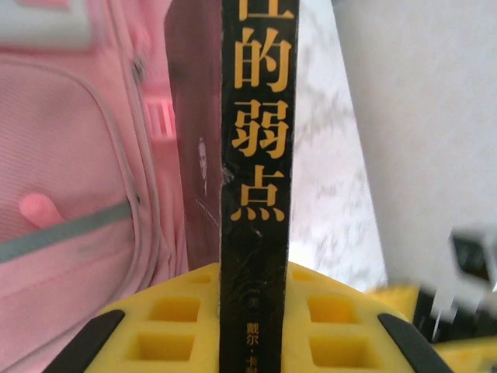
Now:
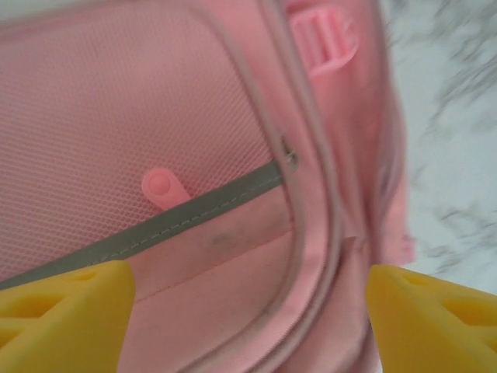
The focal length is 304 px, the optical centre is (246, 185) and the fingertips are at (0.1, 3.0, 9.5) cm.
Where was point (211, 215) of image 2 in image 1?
[77, 233]
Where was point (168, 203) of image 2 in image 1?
[43, 222]
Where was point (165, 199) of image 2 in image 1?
[41, 219]
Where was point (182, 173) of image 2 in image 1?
[57, 199]
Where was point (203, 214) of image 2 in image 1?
[71, 233]
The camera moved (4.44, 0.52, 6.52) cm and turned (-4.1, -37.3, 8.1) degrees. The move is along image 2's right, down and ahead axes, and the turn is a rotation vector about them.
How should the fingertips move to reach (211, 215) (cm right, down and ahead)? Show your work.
Match in image 1: (77, 233)
Lens distortion: small
Without the rotation = (77, 233) rotated by (4.1, 37.3, -8.1) degrees = (296, 213)
Disparity in x = 296 - 211 = 85 px
Pixels from centre = 296 - 246 = 50 px
Depth = (focal length × move right - pixels from centre × move ahead) / disparity = (304 × 4.44 - 50 × 6.52) / 85 = (1349.76 - 326) / 85 = 1023.76 / 85 = 12.0 cm
Right of the camera = (x - centre x) × depth / focal length = (211 - 246) × 12.0 / 304 = -1.4 cm
Down from the camera = (y - centre y) × depth / focal length = (215 - 185) × 12.0 / 304 = 1.2 cm
Offset = (right, down, depth) - fingertips = (-1.4, 1.2, 12.0) - (0.1, 3.0, 9.5) = (-1.5, -1.8, 2.5) cm
Would the fingertips close on that exact spot? no
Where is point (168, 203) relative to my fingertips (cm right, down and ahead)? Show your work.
Match in image 1: (43, 222)
Lens distortion: small
Without the rotation = (43, 222) rotated by (4.1, 37.3, -8.1) degrees = (269, 206)
Disparity in x = 269 - 168 = 101 px
Pixels from centre = 269 - 246 = 23 px
Depth = (focal length × move right - pixels from centre × move ahead) / disparity = (304 × 4.44 - 23 × 6.52) / 101 = (1349.76 - 149.96) / 101 = 1199.8 / 101 = 11.9 cm
Right of the camera = (x - centre x) × depth / focal length = (168 - 246) × 11.9 / 304 = -3.1 cm
Down from the camera = (y - centre y) × depth / focal length = (203 - 185) × 11.9 / 304 = 0.7 cm
Offset = (right, down, depth) - fingertips = (-3.1, 0.7, 11.9) - (0.1, 3.0, 9.5) = (-3.2, -2.3, 2.4) cm
Would the fingertips close on that exact spot? no
